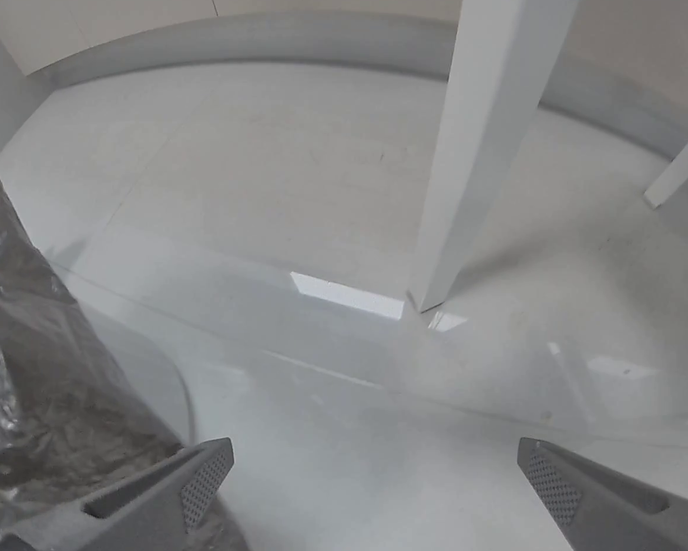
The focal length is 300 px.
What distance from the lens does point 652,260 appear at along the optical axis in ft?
0.838

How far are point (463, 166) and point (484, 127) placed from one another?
0.023 metres

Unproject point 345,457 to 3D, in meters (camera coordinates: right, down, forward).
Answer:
(0.000, 0.141, 0.215)

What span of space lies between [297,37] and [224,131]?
211mm

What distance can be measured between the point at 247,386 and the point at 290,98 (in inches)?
15.59

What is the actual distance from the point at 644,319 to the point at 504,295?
0.556ft

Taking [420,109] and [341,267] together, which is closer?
[341,267]

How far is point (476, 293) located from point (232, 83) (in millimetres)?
505

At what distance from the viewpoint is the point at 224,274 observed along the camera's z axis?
297 millimetres

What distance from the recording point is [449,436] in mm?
213

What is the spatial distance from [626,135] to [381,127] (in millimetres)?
403

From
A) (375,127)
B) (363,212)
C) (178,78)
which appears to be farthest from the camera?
(178,78)

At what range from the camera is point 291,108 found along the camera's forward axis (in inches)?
16.09

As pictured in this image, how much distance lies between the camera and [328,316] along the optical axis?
0.268m

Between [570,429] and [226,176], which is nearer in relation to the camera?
[570,429]

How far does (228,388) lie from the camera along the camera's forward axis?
0.247 metres

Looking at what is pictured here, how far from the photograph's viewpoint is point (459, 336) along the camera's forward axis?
248 millimetres

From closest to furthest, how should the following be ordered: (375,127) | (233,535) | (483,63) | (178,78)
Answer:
1. (483,63)
2. (233,535)
3. (375,127)
4. (178,78)

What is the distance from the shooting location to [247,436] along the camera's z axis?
8.99 inches

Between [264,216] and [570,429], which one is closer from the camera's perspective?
[570,429]

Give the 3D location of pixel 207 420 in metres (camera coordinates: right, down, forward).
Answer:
(-0.120, 0.123, 0.237)

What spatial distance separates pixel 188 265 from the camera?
12.10 inches

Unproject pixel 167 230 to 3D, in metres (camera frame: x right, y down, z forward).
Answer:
(-0.207, -0.054, 0.332)
